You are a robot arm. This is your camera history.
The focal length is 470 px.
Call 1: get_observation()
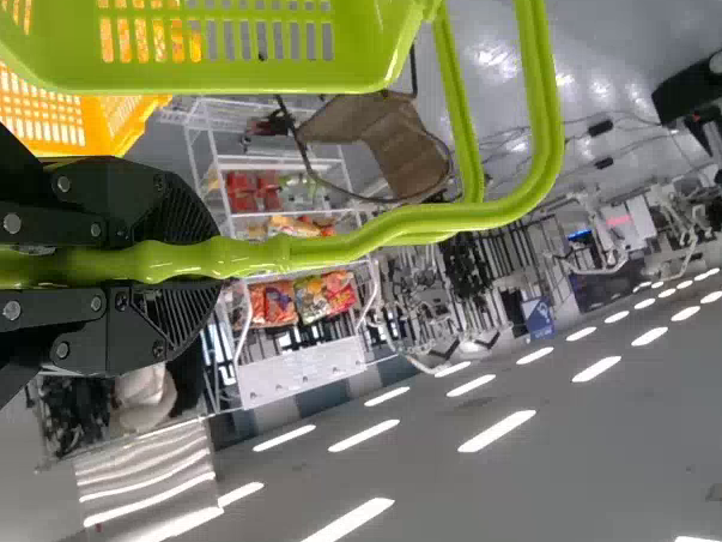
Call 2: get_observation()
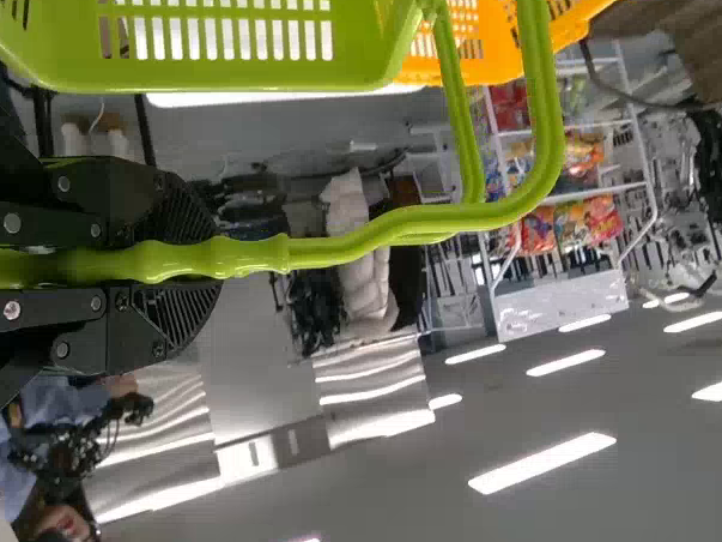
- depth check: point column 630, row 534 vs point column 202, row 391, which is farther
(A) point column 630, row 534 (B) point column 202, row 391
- B
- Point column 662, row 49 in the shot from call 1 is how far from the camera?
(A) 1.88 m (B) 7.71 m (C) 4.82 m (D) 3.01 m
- D
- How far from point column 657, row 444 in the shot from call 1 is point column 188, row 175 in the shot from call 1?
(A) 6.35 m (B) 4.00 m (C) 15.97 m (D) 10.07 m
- B
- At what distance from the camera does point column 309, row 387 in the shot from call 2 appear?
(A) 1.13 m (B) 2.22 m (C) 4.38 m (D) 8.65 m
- C
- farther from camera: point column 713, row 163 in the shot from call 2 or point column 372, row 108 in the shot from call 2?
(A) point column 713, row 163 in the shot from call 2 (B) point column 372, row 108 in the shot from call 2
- A
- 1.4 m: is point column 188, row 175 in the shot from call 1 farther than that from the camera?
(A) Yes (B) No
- A
